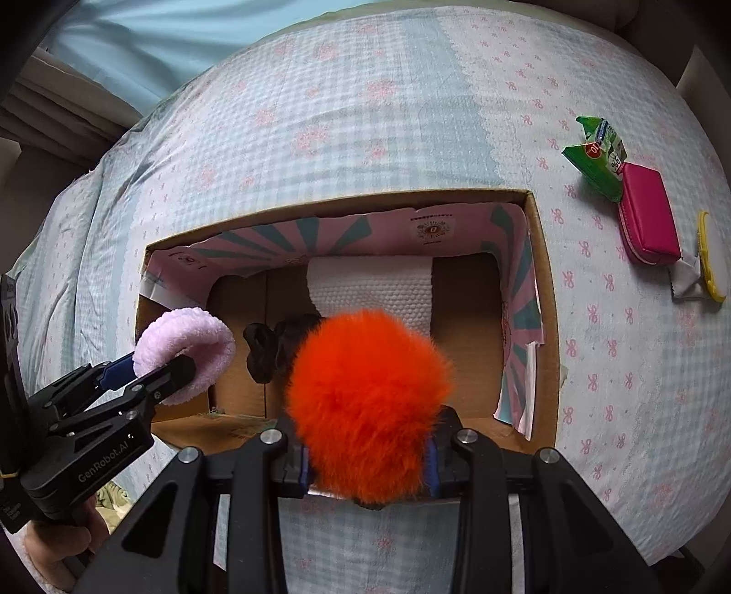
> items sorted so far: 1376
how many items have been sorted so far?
1376 items have been sorted so far.
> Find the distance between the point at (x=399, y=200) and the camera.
Looks like 14.7 centimetres.
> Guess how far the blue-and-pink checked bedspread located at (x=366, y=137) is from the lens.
Roughly 25.8 centimetres from the viewpoint.
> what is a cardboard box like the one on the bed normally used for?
it's normally used for storing or carrying things.
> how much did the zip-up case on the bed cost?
i can't tell its price from the photo.
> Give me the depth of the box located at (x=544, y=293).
Estimated at 12.1 centimetres.
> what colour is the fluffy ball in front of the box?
bright orange-red
